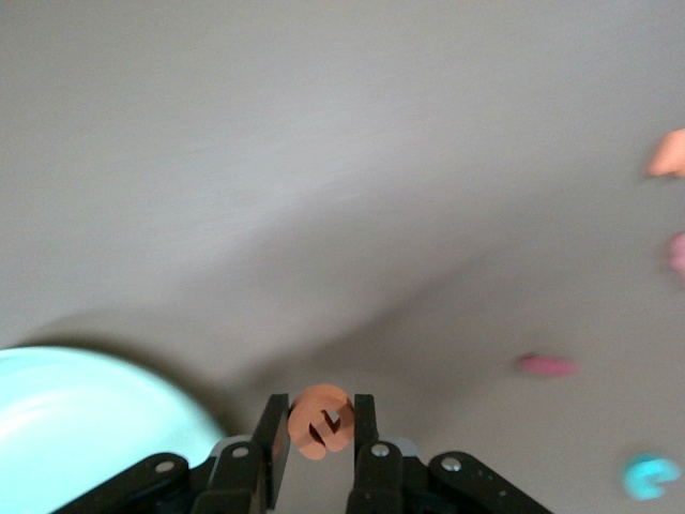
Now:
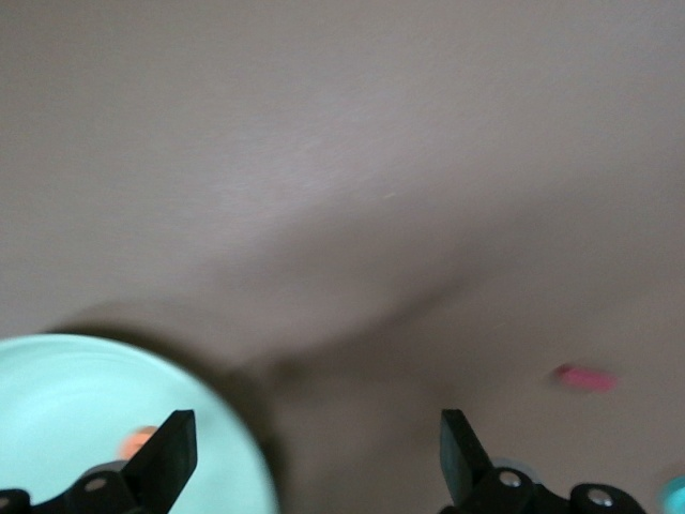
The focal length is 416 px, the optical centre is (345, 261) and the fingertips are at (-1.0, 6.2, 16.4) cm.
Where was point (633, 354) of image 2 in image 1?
[591, 340]
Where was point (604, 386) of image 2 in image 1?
[565, 372]
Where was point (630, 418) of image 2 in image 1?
[590, 401]
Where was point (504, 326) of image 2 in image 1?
[474, 318]
